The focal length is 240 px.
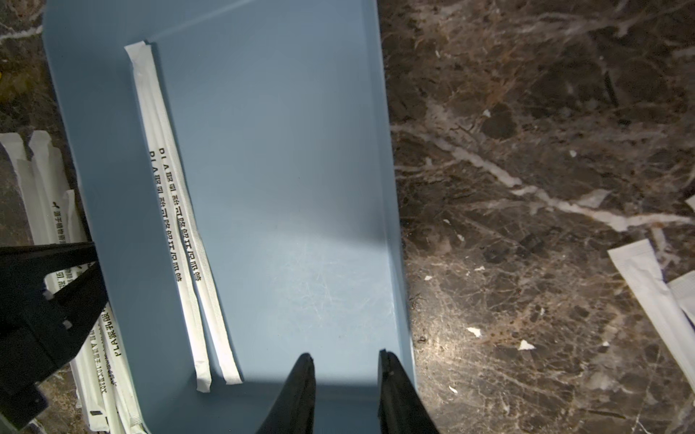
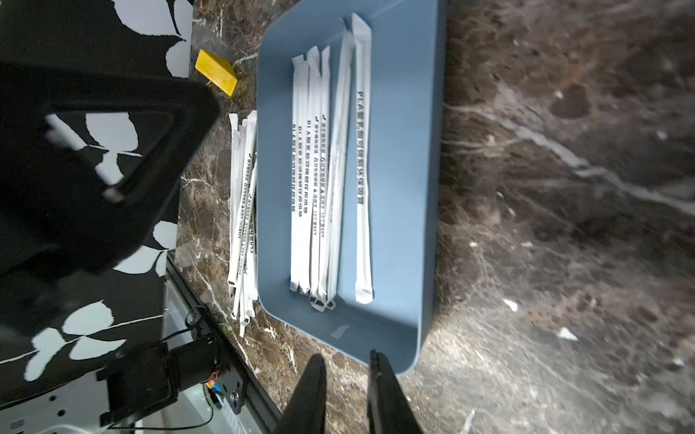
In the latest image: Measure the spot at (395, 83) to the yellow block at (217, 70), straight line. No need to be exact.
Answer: approx. 0.30 m
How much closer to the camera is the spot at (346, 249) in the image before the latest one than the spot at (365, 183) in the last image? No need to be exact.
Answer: 0.06 m
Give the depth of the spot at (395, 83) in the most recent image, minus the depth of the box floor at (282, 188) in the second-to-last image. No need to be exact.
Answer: 0.04 m
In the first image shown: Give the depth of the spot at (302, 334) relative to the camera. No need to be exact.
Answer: approx. 0.17 m
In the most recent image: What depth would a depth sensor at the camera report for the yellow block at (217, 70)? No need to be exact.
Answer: approx. 0.36 m
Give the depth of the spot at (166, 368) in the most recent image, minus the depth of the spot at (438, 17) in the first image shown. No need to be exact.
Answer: 0.22 m
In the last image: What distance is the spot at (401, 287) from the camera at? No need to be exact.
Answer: approx. 0.20 m
